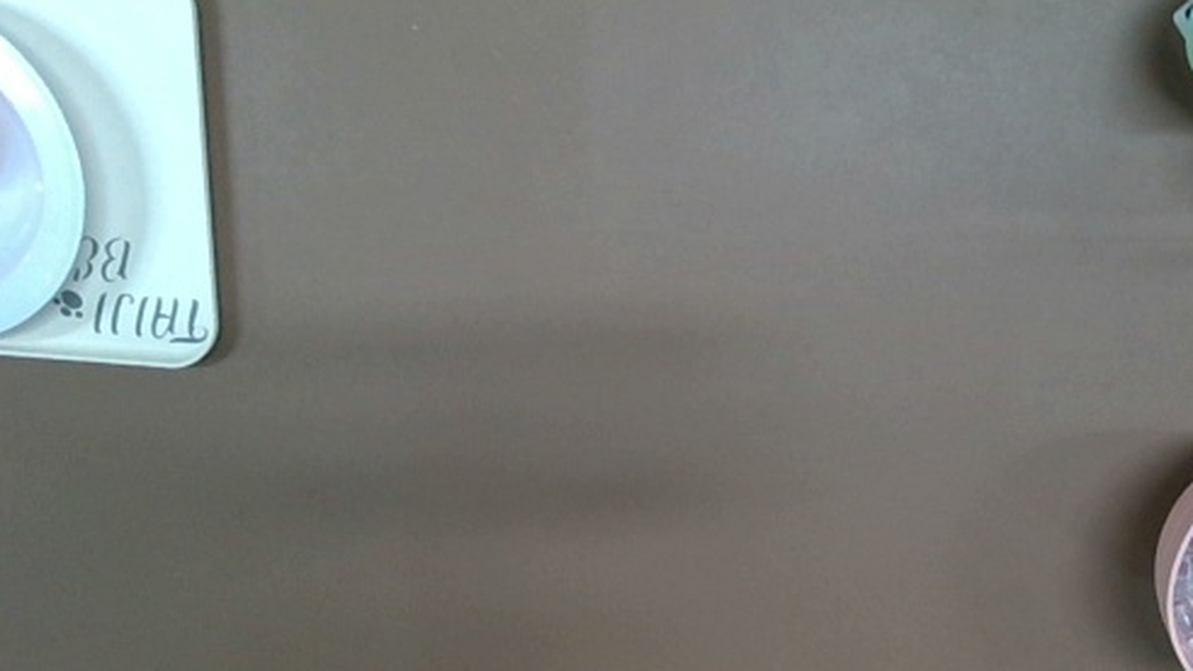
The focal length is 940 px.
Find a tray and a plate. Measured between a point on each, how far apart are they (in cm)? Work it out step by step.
Tray: pixel (105, 18), depth ≈ 59.7 cm
Plate: pixel (18, 168), depth ≈ 62.4 cm
Offset in the image plane ≈ 11.7 cm
Depth offset = 62.4 - 59.7 = 2.7 cm
Straight-line distance = √(offset in the image plane² + depth offset²) = √(11.7² + 2.7²) = 12.0 cm
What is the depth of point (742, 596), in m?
0.692
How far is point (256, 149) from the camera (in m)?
0.619
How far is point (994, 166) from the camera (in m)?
0.609
